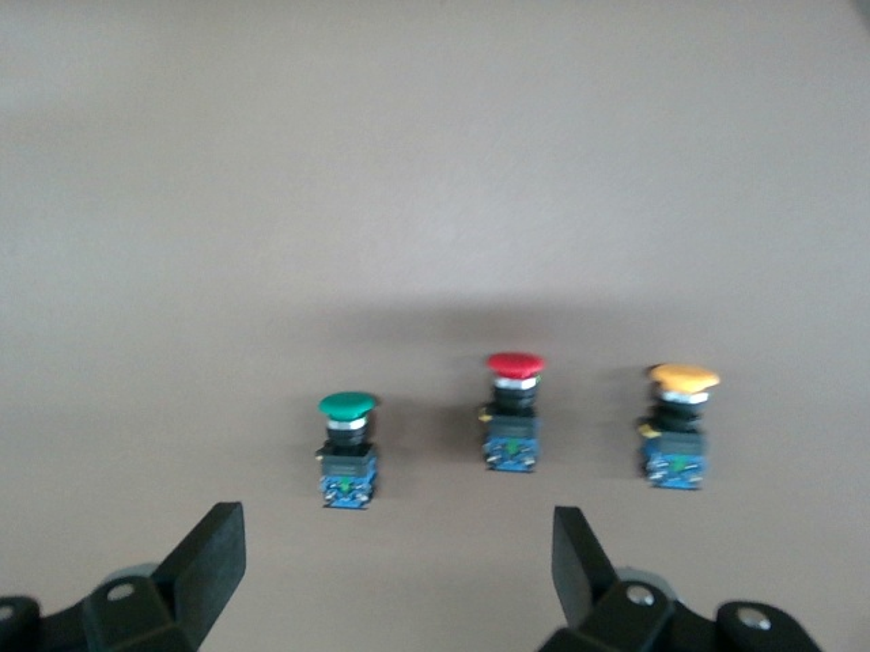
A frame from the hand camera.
Prompt: Under 300 millimetres from my fingertips to the green button?
Response: yep

